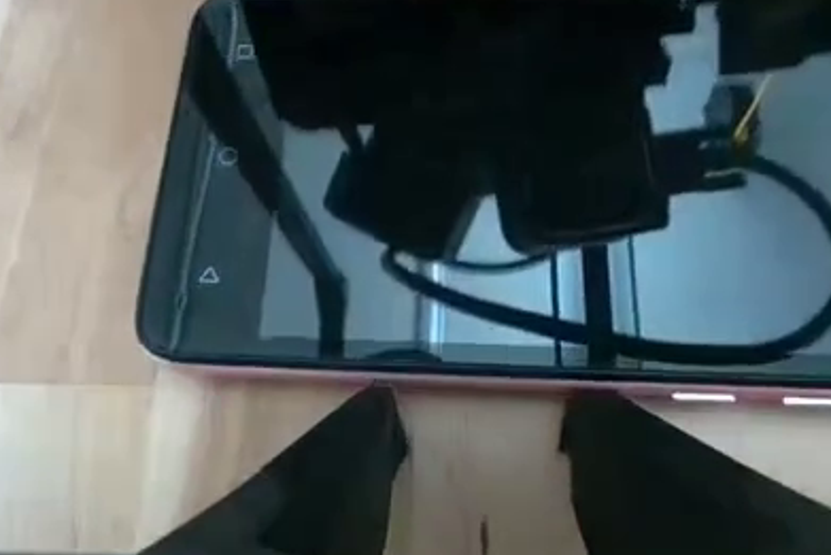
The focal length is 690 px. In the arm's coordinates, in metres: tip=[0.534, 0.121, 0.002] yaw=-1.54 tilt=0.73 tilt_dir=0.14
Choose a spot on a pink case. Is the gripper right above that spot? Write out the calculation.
Pink case: pixel (600, 179)
Spot straight below the gripper: (477, 405)
Offset right in the picture ≈ 0.021 m
Offset up in the picture ≈ 0.033 m
Picture right, in the arm's axes = (cos(yaw), sin(yaw)) = (cos(-1.54), sin(-1.54)) = (0.031, -1.000)
Picture up, in the arm's axes = (-sin(yaw), cos(yaw)) = (1.000, 0.031)
Move = offset right · picture right + offset up · picture up = 0.021 · (0.031, -1.000) + 0.033 · (1.000, 0.031) = (0.034, -0.020) m
Goal = tip + move = (0.534, 0.121) + (0.034, -0.020) = (0.568, 0.101) m
Length of the move = √(0.034² + (-0.020)²) = 0.039 m
Lined up (within 0.02 m)? 0.039 ≥ 0.02, so no
